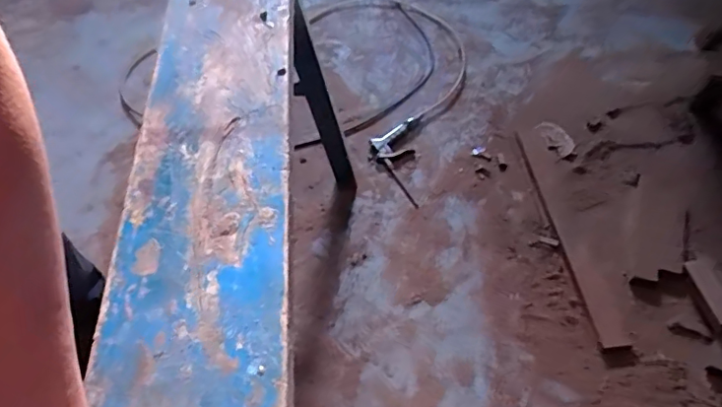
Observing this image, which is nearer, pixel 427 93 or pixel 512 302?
pixel 512 302

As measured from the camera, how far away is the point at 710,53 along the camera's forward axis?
1.187m

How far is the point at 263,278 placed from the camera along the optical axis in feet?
1.402

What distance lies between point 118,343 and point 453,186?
814 mm

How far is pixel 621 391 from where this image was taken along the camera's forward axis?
877 millimetres

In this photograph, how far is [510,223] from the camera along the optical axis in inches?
41.67

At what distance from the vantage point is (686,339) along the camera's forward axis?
0.921m

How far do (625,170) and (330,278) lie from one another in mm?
638

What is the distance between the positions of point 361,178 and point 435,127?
0.216 m

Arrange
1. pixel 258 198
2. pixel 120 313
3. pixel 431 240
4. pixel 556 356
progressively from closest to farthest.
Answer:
1. pixel 120 313
2. pixel 258 198
3. pixel 556 356
4. pixel 431 240

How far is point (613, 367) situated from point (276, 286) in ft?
2.315

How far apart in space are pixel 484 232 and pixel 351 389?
39.1 cm

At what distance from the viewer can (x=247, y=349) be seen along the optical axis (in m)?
0.396

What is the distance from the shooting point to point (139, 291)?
42.0cm

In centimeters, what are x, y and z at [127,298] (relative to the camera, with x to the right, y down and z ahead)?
(-17.9, 7.2, 41.7)

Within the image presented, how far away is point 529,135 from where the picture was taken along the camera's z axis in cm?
117.8

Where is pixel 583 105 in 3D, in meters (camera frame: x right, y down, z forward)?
(0.500, -0.219, 1.244)

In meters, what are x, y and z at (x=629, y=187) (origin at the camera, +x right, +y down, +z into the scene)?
(0.534, -0.031, 1.099)

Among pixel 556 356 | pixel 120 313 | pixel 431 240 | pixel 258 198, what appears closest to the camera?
pixel 120 313

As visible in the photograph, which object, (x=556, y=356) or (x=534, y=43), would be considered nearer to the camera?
(x=556, y=356)

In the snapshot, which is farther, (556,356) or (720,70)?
(720,70)

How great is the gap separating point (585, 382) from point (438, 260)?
31.4cm

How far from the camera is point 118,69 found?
1282mm
